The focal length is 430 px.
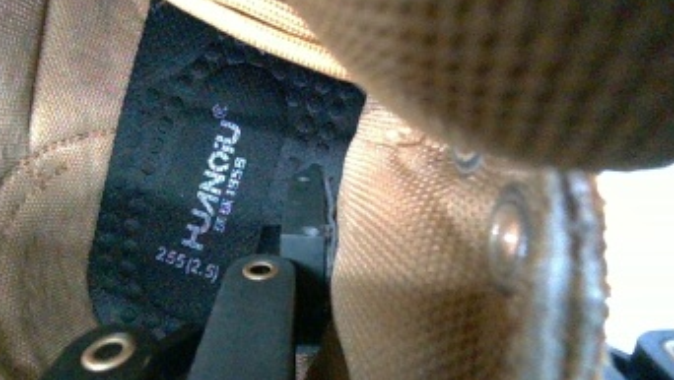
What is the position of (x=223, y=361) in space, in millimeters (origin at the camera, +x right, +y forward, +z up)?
(-15, 56, -22)

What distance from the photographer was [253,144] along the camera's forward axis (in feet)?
0.42

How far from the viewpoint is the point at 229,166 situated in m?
0.13

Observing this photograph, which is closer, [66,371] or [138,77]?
[66,371]

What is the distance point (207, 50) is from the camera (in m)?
0.11

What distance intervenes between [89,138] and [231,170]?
0.04 meters

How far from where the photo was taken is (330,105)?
12.2cm

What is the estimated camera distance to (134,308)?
0.12 metres

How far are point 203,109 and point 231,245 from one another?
0.130 ft

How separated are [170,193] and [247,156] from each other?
2.5 cm

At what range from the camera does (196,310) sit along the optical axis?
0.13 m

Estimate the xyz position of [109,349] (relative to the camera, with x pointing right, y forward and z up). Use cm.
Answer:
(-3.3, 6.1, -2.3)

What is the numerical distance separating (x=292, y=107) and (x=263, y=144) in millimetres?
14

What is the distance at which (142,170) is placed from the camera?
0.381 feet

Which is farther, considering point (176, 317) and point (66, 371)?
point (176, 317)

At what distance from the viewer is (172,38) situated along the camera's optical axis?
10.9 centimetres

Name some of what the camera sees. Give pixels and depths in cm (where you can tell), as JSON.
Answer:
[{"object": "black insole", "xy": [196, 184], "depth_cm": 12.8}, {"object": "lace", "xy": [223, 4]}]
